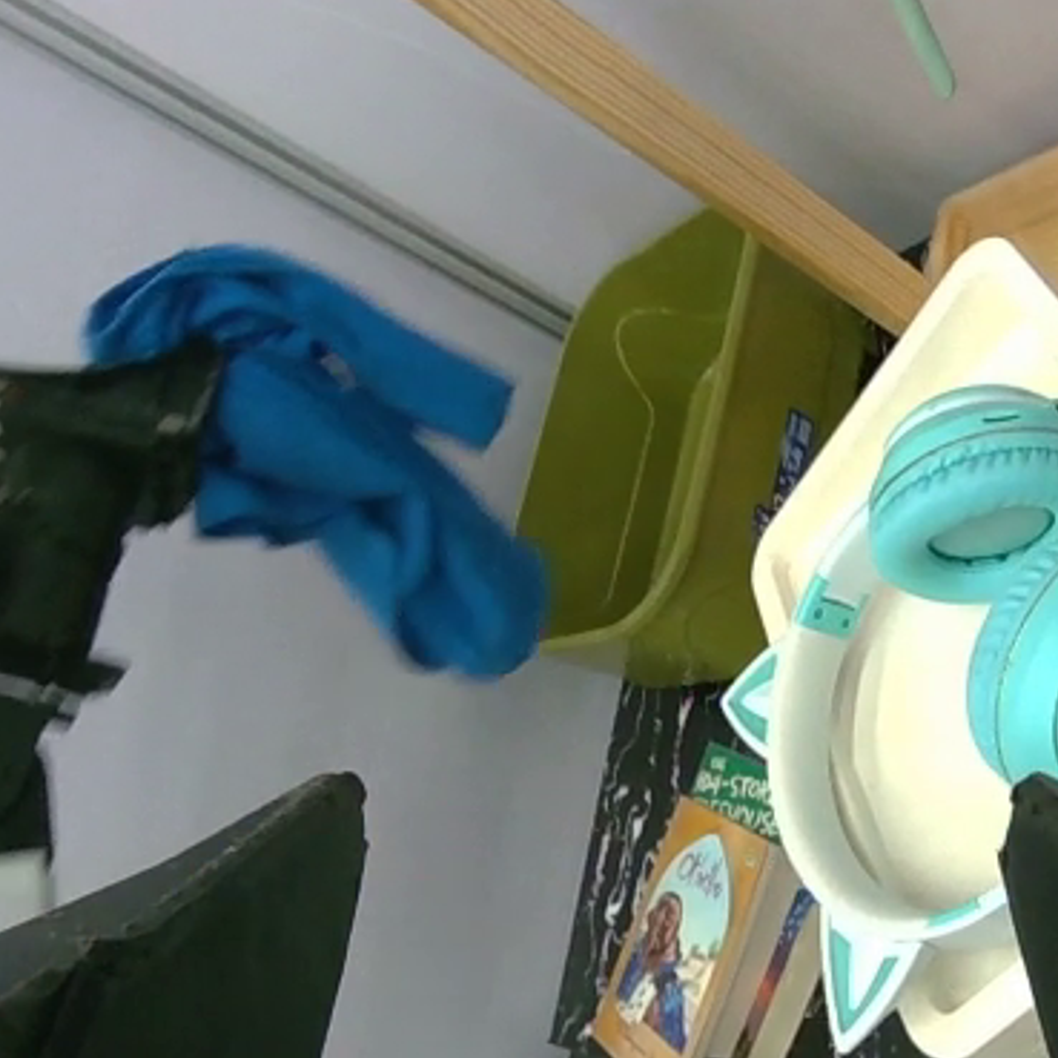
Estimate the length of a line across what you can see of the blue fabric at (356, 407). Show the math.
Real size: about 13.6 cm
Edges: (273, 543), (406, 328)
Size in pixels = sqrt((406 - 273)^2 + (543 - 328)^2) = 253 px
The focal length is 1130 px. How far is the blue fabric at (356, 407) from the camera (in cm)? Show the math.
Depth = focal length * real size / size in pixels = 1130 * 13.6 / 253 = 60.7 cm
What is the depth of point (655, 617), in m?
0.797
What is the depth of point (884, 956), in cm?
37.5
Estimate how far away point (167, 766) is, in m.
0.858
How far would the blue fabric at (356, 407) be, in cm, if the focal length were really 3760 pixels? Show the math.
Depth = focal length * real size / size in pixels = 3760 * 13.6 / 253 = 202.1 cm
